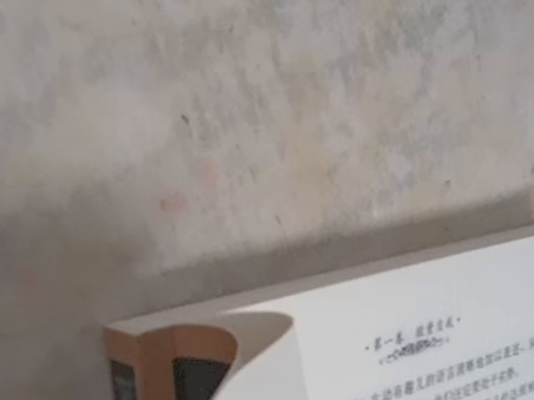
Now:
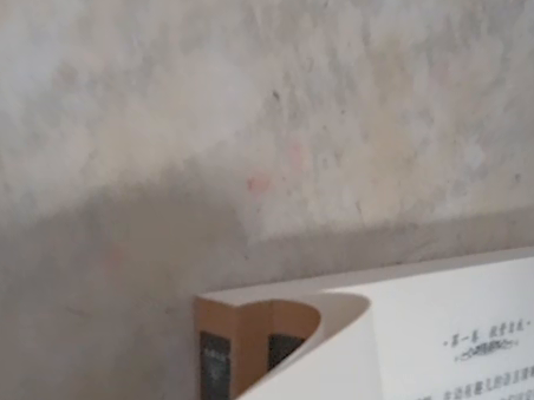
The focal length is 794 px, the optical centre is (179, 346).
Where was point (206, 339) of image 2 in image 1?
[114, 365]
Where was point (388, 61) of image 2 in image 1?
[300, 80]
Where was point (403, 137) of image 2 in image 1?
[322, 151]
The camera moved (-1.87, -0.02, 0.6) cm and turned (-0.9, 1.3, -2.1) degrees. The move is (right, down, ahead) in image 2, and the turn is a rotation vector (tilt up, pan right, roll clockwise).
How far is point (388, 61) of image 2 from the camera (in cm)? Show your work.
Match in image 1: (300, 80)
Lens distortion: small, but non-square pixels can throw off triangulation
Depth by eye ~ 16.1 cm
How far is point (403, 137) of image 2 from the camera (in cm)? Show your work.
Match in image 1: (322, 151)
Lens distortion: small, but non-square pixels can throw off triangulation
Depth by eye ~ 16.8 cm
